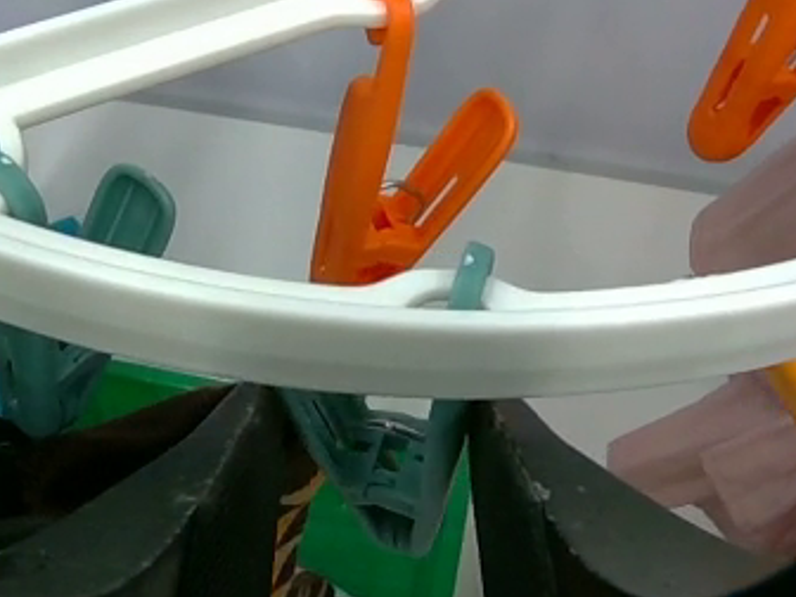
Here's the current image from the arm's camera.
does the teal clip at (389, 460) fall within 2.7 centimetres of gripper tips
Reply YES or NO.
YES
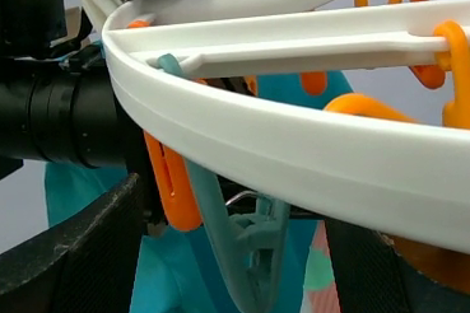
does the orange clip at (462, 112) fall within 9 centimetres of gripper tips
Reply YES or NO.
YES
